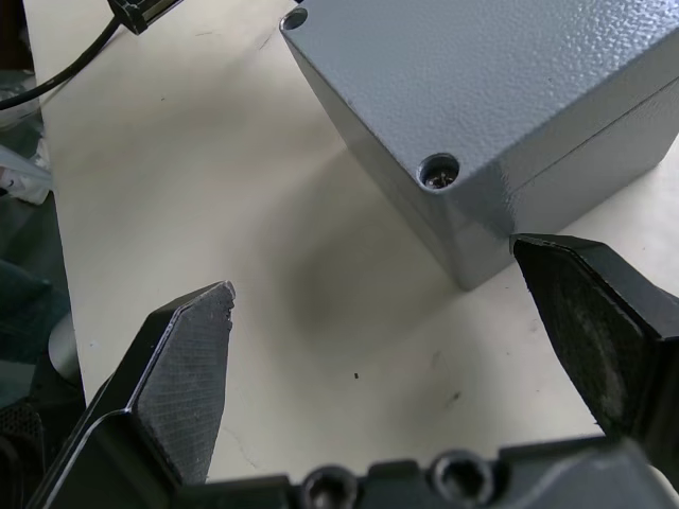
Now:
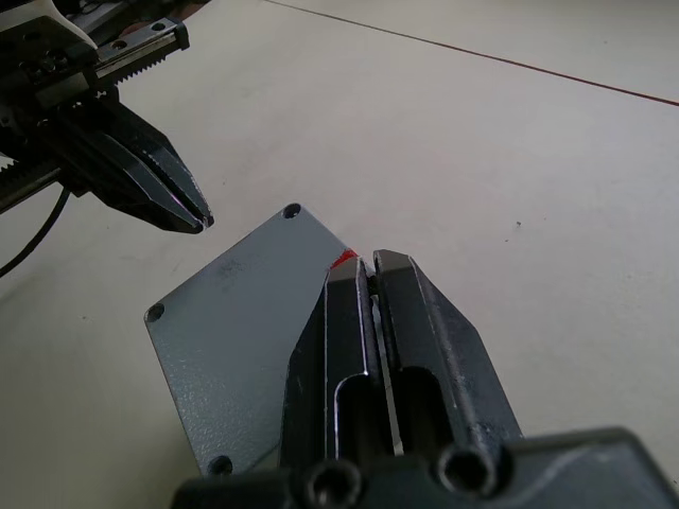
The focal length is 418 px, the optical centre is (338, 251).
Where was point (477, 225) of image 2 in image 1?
out of view
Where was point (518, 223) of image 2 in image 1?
out of view
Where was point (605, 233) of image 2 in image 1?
out of view
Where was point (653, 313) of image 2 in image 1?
out of view
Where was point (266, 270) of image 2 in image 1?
out of view
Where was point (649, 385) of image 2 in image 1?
out of view
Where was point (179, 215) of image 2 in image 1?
out of view
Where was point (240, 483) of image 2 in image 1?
on the gripper
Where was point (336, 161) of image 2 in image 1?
out of view
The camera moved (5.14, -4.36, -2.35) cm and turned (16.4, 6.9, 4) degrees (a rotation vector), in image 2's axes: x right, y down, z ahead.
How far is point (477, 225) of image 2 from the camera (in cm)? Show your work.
Match in image 1: out of view, so can't triangulate
Depth ≈ 19.6 cm
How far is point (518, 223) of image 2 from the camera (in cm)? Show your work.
Match in image 1: out of view, so can't triangulate
Depth ≈ 19.1 cm
